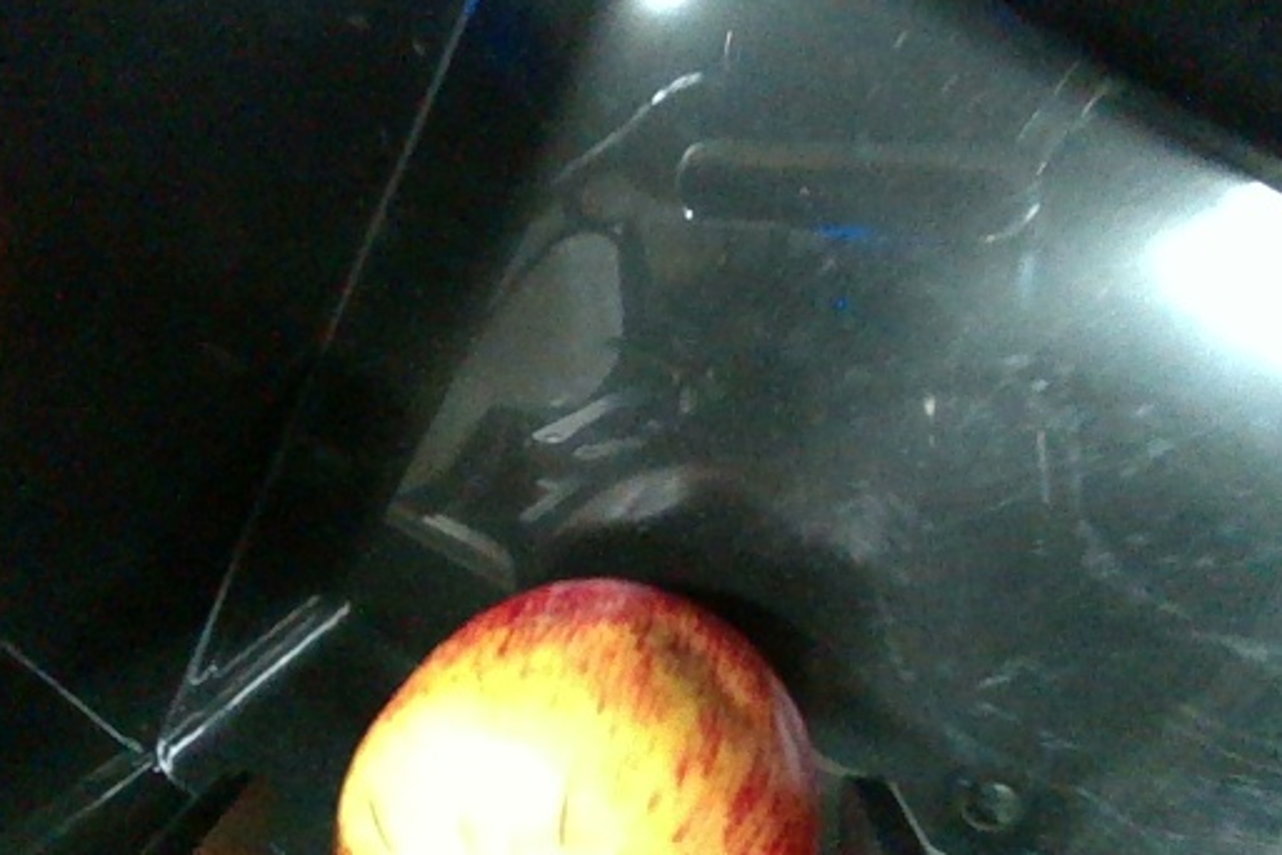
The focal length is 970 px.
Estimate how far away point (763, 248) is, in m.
0.159
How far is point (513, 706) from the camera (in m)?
0.131
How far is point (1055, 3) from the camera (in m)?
0.138
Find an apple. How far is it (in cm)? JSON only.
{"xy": [578, 833], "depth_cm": 12.1}
